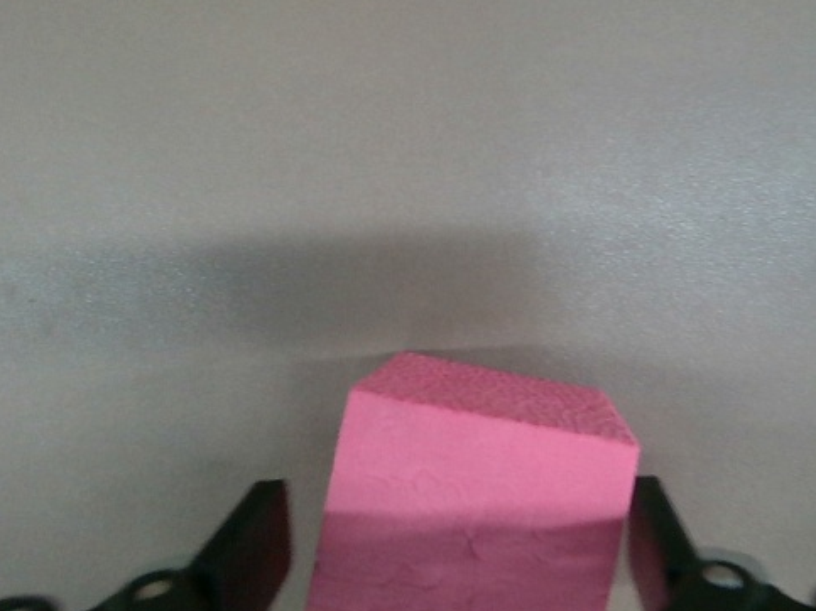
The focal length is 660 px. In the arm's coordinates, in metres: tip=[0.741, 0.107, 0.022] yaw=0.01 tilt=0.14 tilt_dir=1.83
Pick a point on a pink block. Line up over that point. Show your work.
Pink block: at (480, 492)
Spot straight below the gripper: (457, 497)
Error right in the picture ≈ 0.008 m
Error up in the picture ≈ 0.013 m
Picture right, in the arm's axes = (cos(yaw), sin(yaw)) = (cos(0.01), sin(0.01)) = (1.000, 0.010)
Picture up, in the arm's axes = (-sin(yaw), cos(yaw)) = (-0.010, 1.000)
Move = error right · picture right + error up · picture up = 0.008 · (1.000, 0.010) + 0.013 · (-0.010, 1.000) = (0.008, 0.013) m
Goal = tip + move = (0.741, 0.107) + (0.008, 0.013) = (0.749, 0.120) m
Distance to move = √(0.008² + 0.013²) = 0.015 m
Lined up to begin with (within 0.02 m)? 0.015 < 0.02, so yes
